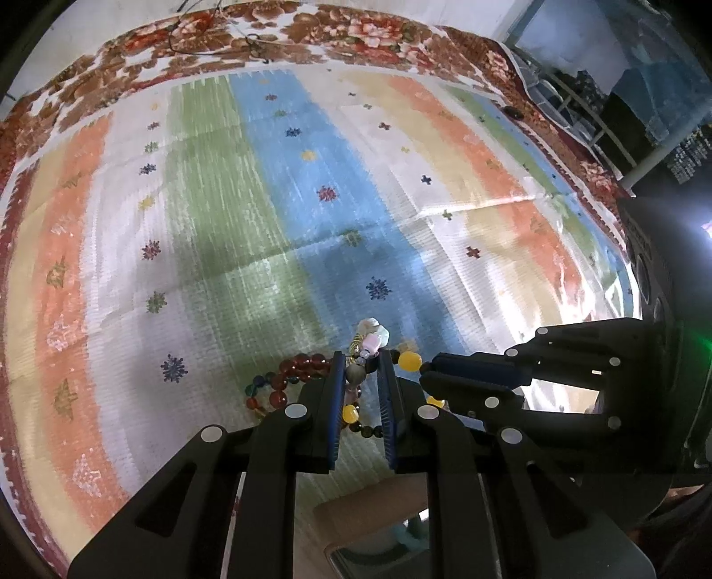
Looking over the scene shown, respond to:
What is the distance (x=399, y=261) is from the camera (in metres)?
0.268

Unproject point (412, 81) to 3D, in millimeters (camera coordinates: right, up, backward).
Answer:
(122, 503, -494)

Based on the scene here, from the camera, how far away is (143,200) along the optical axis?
21.1 cm

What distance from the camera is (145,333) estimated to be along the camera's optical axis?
0.565 ft

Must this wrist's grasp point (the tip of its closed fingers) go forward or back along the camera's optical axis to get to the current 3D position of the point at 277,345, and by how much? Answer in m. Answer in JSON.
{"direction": "forward", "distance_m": 0.077}

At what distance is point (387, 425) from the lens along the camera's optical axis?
0.254ft

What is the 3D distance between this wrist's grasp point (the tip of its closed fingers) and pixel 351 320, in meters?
0.103

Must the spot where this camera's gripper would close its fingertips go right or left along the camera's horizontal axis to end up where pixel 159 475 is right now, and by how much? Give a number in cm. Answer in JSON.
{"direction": "left", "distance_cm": 5.3}

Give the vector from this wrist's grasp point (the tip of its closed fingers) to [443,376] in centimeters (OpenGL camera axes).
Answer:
(4.7, -1.1, -1.3)

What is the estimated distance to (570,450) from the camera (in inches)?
2.82

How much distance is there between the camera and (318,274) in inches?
9.42

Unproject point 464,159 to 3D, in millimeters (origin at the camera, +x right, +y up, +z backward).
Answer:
(170, 221, -388)

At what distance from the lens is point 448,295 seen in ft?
0.880

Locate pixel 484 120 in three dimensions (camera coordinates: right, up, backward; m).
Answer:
(0.301, 0.424, -0.517)

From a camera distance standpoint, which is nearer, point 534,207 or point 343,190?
point 343,190

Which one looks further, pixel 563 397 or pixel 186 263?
pixel 563 397

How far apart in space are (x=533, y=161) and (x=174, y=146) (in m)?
0.711

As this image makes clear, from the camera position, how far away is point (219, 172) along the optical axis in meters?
0.249

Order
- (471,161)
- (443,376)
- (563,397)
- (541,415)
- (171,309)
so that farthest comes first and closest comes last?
(471,161), (563,397), (171,309), (443,376), (541,415)

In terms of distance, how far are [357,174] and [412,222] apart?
87 mm

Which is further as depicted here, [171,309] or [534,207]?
[534,207]

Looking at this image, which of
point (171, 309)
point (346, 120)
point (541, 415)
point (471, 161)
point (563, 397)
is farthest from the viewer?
point (471, 161)

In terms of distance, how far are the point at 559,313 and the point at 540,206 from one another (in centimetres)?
22.6

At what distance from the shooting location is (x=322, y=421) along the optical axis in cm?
7.7

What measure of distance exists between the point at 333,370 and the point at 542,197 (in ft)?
1.799

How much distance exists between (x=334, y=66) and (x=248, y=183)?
0.406m

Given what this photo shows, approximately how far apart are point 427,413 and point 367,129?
383 mm
